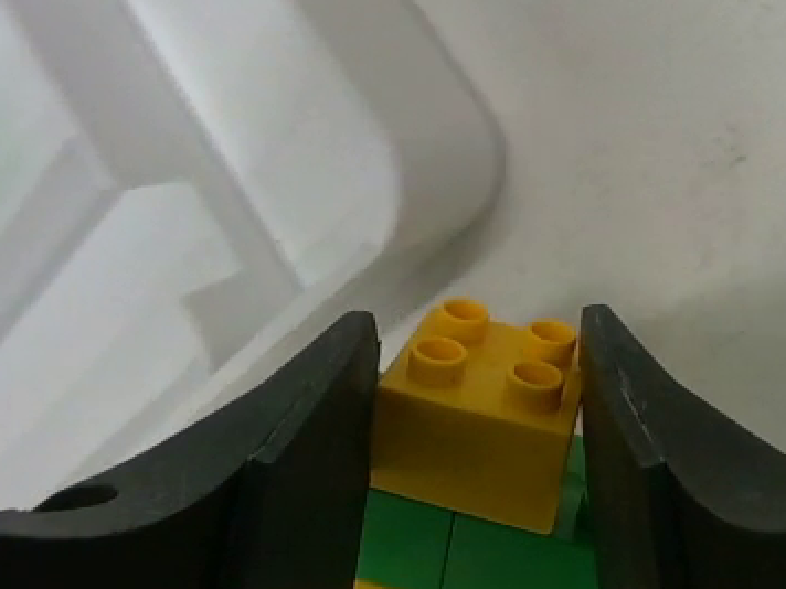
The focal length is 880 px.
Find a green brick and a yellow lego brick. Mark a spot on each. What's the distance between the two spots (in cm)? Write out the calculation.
Green brick: at (405, 532), depth ≈ 14.0 cm
Yellow lego brick: at (478, 395), depth ≈ 13.6 cm
Difference across the image ≈ 2.6 cm
Depth difference = 14.0 − 13.6 = 0.4 cm
Distance = √(difference across the image² + depth difference²) = √(2.6² + 0.4²) = 2.6 cm
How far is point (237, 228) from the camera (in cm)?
24.8
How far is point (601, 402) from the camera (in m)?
0.11
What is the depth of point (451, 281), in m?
0.23
